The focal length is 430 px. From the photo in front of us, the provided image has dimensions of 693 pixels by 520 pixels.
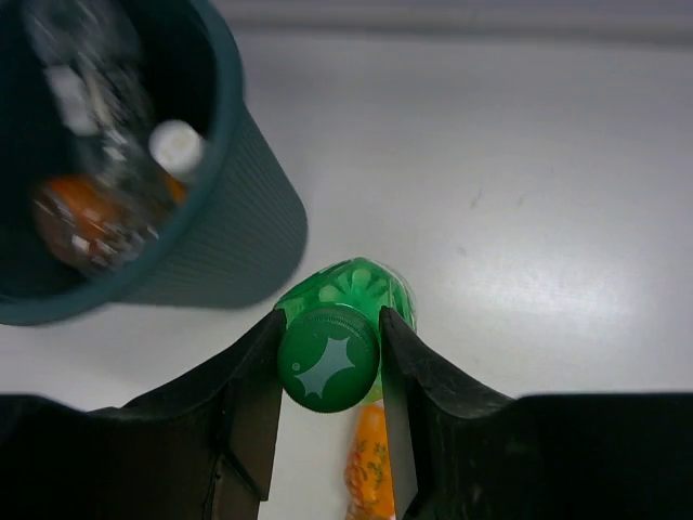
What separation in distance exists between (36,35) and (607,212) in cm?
48.9

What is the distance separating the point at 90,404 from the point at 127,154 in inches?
12.31

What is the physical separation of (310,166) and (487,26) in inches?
9.98

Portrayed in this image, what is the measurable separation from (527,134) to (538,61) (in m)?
0.088

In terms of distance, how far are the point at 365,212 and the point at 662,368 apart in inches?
12.07

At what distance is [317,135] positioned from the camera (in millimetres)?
485

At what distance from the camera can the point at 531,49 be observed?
1.511 ft

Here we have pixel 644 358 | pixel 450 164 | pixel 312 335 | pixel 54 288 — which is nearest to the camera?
pixel 312 335

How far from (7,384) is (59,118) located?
34.5 centimetres

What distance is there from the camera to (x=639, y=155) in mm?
416

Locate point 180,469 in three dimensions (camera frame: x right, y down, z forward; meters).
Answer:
(-0.022, 0.027, 0.056)

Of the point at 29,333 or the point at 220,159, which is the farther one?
the point at 29,333

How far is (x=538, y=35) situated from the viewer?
1.515 feet

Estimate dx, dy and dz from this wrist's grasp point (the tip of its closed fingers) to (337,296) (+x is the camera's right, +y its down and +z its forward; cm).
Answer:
(0.1, -0.7, 1.1)

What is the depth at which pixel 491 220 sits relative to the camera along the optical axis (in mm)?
428

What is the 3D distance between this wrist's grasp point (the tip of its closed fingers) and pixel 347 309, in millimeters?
21

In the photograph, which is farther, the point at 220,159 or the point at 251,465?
the point at 220,159

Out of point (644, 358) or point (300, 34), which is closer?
point (644, 358)

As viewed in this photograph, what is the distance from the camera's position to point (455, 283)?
420mm

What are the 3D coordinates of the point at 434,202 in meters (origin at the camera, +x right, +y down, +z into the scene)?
(0.089, -0.063, 0.442)

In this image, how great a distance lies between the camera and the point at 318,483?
1.320 feet

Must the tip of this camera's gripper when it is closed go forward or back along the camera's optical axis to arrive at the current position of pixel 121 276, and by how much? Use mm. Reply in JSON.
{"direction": "forward", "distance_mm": 63}

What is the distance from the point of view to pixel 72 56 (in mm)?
293

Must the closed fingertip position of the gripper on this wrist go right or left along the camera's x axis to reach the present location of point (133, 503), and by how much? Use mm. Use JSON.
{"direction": "left", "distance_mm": 20}

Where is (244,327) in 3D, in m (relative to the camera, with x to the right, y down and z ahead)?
(-0.110, 0.068, 0.452)

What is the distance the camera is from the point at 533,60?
1.500ft

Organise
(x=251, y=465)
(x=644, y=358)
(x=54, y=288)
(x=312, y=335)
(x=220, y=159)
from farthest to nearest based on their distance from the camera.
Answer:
(x=644, y=358), (x=54, y=288), (x=220, y=159), (x=312, y=335), (x=251, y=465)
